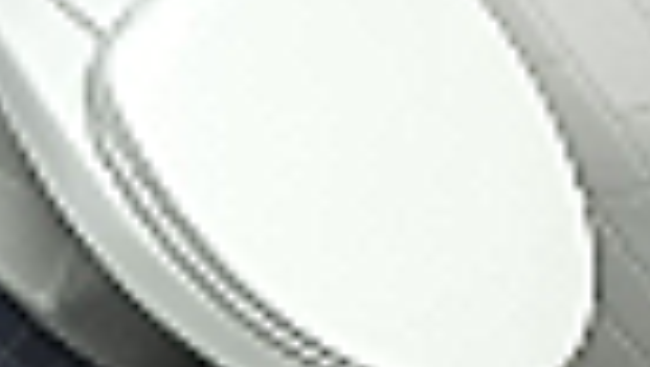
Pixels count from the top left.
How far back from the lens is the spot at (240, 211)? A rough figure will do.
About 55cm
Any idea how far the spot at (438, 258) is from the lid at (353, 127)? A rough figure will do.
About 12cm
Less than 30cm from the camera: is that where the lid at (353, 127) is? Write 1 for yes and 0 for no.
0
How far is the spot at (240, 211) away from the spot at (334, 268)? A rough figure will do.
About 8cm
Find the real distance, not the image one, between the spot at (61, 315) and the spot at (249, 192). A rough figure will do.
About 48cm
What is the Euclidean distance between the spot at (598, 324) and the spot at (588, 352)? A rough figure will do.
About 6cm
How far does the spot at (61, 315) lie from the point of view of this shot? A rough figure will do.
About 95cm
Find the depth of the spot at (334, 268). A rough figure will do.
About 58cm
